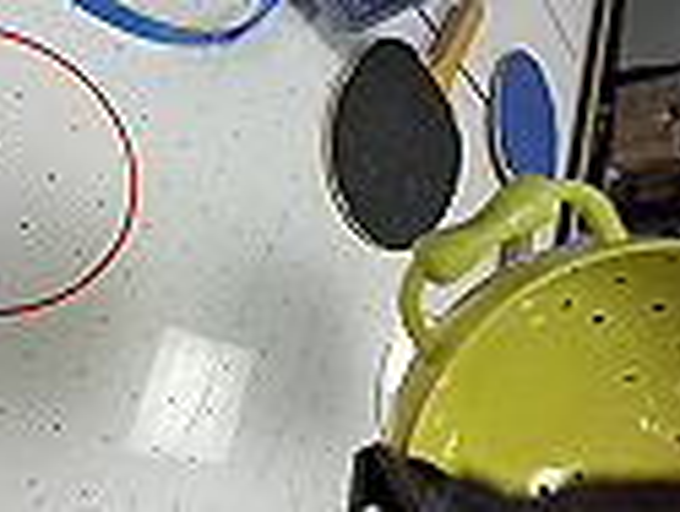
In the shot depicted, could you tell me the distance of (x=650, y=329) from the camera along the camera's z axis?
167 millimetres

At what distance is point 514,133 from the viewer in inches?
19.23

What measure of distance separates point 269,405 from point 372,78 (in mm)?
227

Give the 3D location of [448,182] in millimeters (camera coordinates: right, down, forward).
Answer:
(87, -59, 404)

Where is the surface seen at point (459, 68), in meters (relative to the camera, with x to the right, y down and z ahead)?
(0.105, -0.166, 0.446)

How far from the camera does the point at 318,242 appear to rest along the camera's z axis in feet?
1.030

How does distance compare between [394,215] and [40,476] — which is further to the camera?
[394,215]

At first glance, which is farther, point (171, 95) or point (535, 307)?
point (171, 95)

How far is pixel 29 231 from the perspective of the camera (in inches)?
7.88

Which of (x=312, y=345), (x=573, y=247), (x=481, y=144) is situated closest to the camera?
(x=573, y=247)

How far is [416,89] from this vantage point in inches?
14.84

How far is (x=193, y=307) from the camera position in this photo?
0.251m

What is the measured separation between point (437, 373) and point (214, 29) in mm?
222

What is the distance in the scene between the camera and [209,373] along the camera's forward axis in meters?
0.258

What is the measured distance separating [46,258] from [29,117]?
61 millimetres

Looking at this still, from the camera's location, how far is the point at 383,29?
36.7 centimetres

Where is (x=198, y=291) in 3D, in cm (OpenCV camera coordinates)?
(-7.4, 1.9, 25.4)

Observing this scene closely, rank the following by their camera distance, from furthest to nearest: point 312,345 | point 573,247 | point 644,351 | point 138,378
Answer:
point 312,345
point 138,378
point 644,351
point 573,247

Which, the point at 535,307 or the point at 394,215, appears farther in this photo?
the point at 394,215

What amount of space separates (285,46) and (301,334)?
17.7 cm

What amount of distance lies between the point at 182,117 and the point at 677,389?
0.784 ft

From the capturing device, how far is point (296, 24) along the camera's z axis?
0.308 metres

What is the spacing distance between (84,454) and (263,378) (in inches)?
3.96
